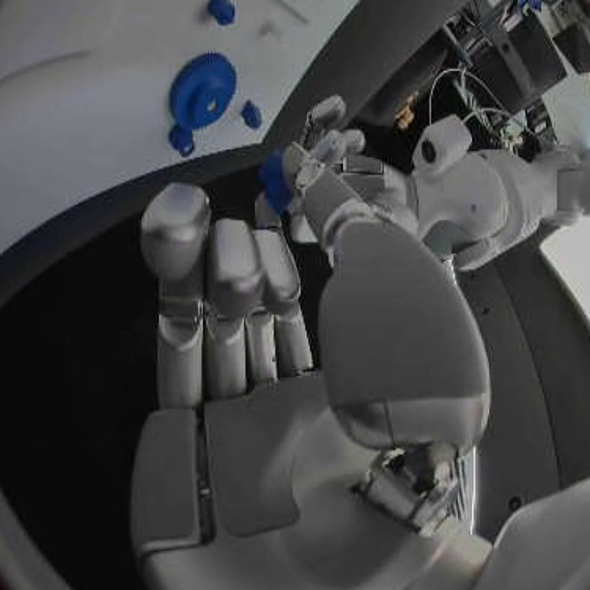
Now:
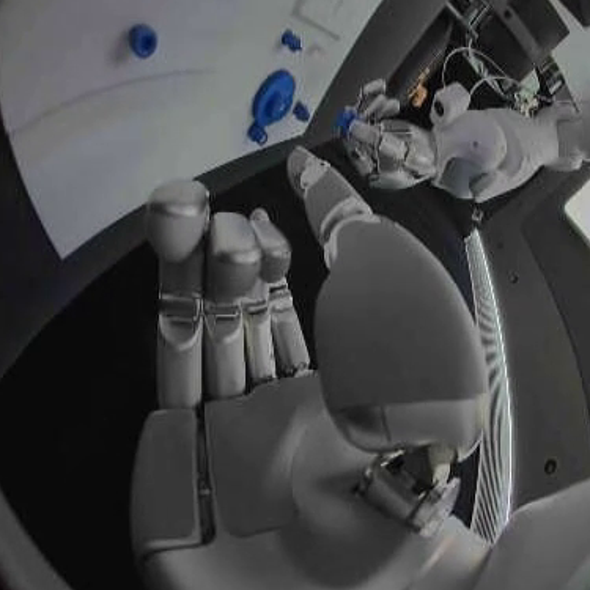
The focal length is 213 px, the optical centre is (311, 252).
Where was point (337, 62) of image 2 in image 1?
[305, 56]
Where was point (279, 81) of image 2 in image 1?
[208, 68]
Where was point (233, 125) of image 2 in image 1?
[143, 126]
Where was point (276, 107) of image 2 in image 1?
[202, 105]
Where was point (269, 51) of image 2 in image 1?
[190, 20]
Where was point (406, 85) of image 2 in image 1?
[393, 105]
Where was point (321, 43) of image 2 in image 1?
[278, 23]
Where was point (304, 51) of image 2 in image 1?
[249, 30]
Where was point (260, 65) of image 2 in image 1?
[175, 40]
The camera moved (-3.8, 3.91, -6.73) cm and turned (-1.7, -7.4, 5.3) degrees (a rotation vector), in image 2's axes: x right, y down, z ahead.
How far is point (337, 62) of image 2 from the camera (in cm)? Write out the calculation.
Match in image 1: (305, 56)
Lens distortion: too large to triangulate
Depth by eye ≈ 27.7 cm
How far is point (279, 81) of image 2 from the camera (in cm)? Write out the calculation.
Match in image 1: (208, 68)
Lens distortion: too large to triangulate
Depth by eye ≈ 19.7 cm
